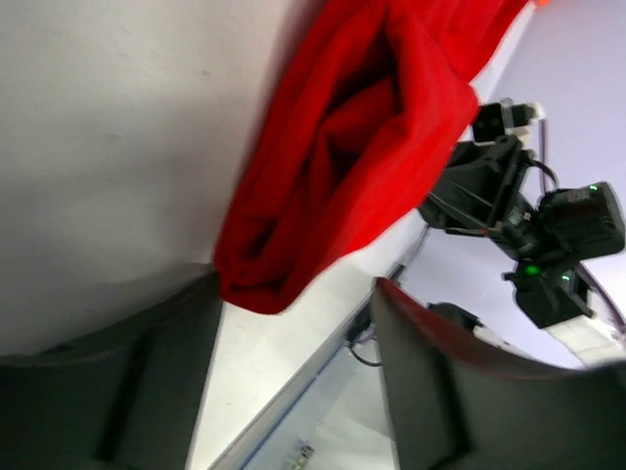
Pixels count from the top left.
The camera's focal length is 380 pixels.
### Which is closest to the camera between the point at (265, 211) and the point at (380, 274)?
point at (265, 211)

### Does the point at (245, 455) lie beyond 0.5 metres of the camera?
no

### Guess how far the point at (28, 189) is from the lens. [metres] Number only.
0.073

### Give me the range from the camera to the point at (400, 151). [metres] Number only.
0.108

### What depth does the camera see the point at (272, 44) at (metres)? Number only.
0.112

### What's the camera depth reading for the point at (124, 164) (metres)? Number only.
0.089

